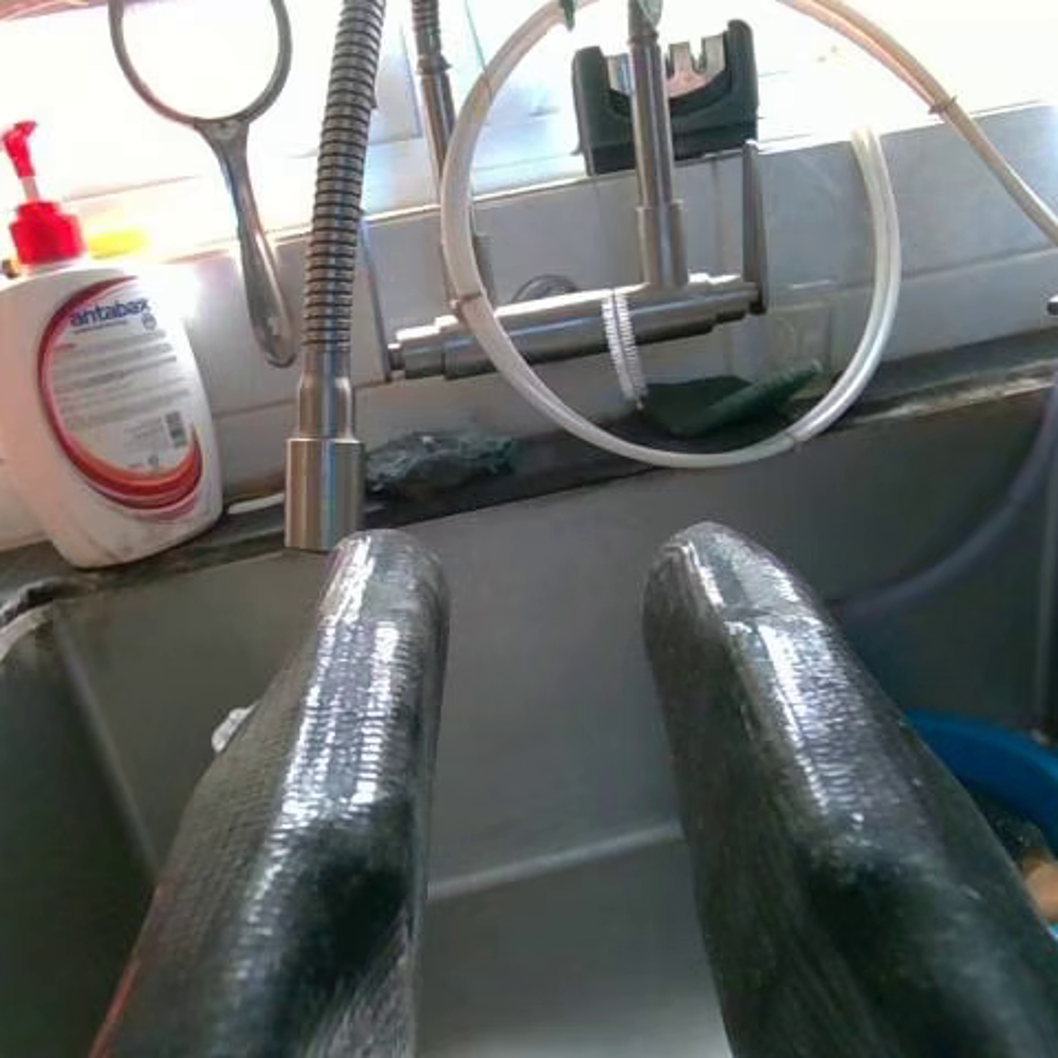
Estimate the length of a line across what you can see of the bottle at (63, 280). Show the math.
Real size: about 19.4 cm
Edges: (19, 123), (141, 556)
Size in the image = sqrt((141 - 19)^2 + (556 - 123)^2) = 450 px
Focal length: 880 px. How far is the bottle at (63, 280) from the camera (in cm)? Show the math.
Depth = focal length * real size / size in the image = 880 * 19.4 / 450 = 37.9 cm
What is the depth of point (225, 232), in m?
0.45
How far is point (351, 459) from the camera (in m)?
0.26
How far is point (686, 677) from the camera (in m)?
0.08
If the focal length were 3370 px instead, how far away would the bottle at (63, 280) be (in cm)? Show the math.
Depth = focal length * real size / size in the image = 3370 * 19.4 / 450 = 145.3 cm
